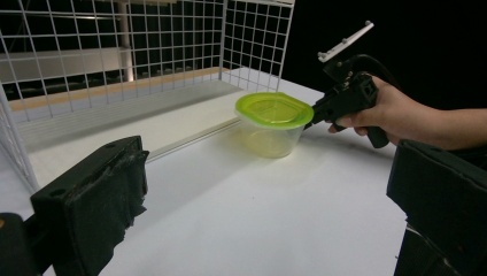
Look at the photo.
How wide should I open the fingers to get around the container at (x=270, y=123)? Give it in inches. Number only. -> 3.8
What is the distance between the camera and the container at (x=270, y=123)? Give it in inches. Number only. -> 12.5
